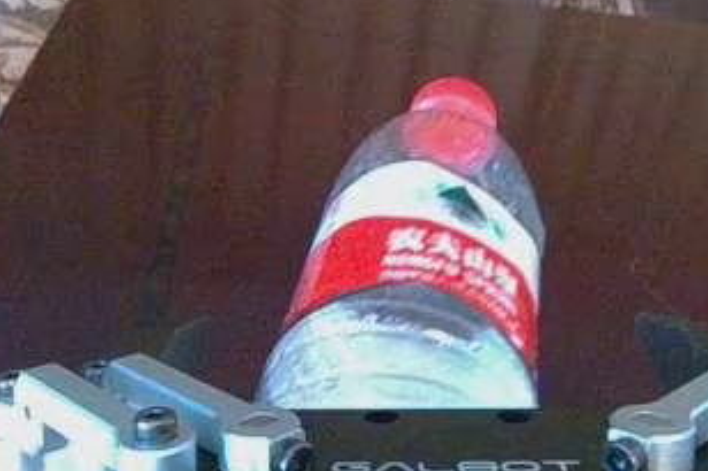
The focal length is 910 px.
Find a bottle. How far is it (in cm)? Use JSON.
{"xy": [414, 306], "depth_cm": 19.8}
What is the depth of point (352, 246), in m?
0.222
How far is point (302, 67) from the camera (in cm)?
42.7
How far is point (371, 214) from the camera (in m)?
0.231
